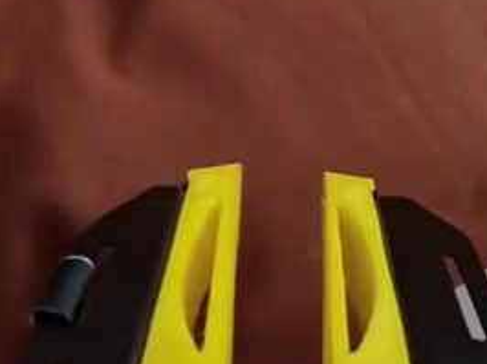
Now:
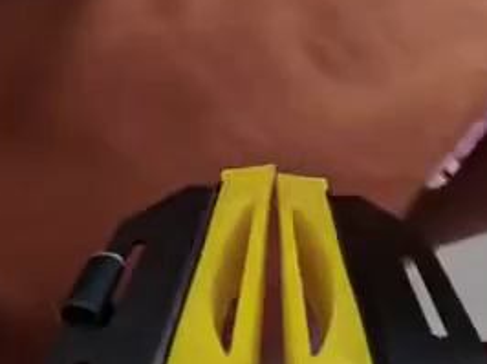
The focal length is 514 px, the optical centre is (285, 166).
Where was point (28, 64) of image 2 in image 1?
out of view
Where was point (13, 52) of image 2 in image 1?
out of view
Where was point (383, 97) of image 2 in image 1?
out of view
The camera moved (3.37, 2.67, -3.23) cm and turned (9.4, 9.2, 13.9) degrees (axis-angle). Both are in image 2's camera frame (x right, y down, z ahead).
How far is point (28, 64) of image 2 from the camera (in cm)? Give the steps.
Same point in image 1: out of view, so can't triangulate
Depth by eye ≈ 30.1 cm
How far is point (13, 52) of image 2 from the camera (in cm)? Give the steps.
Same point in image 1: out of view, so can't triangulate
Depth by eye ≈ 30.2 cm
